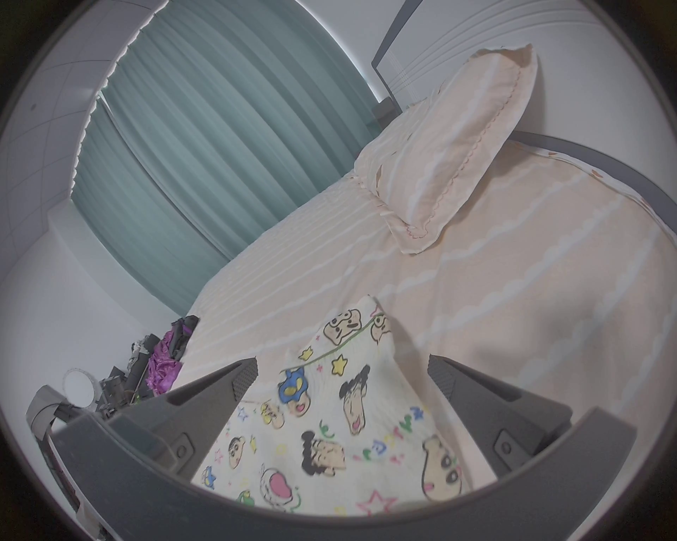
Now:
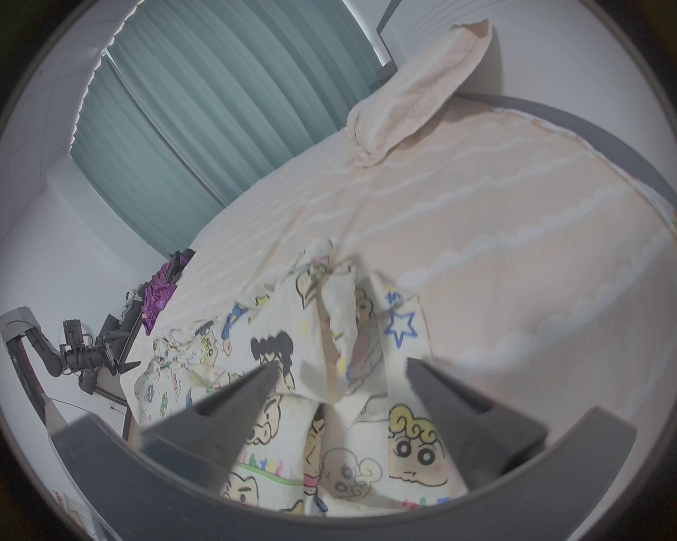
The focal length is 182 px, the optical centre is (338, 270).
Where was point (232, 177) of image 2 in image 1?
[235, 230]
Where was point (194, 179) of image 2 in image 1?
[196, 232]
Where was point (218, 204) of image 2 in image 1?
[222, 257]
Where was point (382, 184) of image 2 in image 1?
[455, 299]
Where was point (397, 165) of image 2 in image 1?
[463, 257]
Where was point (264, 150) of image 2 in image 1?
[266, 200]
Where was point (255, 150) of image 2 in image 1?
[257, 202]
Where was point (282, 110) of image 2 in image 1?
[282, 158]
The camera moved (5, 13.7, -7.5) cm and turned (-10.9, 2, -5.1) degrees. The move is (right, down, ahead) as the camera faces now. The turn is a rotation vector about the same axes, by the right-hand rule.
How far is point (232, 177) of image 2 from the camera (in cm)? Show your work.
Match in image 1: (235, 230)
Lens distortion: too large to triangulate
Depth ≈ 137.5 cm
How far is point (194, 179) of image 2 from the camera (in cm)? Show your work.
Match in image 1: (196, 232)
Lens distortion: too large to triangulate
Depth ≈ 132.5 cm
